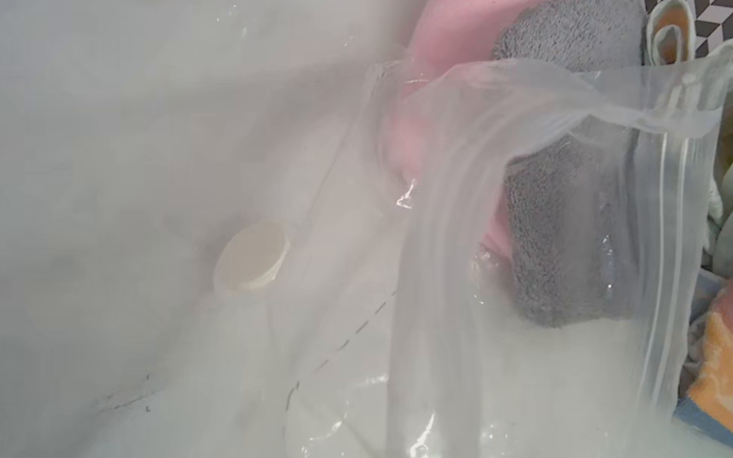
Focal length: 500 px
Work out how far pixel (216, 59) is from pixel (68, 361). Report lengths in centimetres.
roughly 22.3 centimeters
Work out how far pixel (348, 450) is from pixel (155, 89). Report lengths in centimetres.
roughly 25.1 centimeters
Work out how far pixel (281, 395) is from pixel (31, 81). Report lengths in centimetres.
roughly 24.4 centimeters
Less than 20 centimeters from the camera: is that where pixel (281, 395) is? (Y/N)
N
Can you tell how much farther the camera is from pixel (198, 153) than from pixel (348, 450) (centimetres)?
roughly 5.3 centimeters
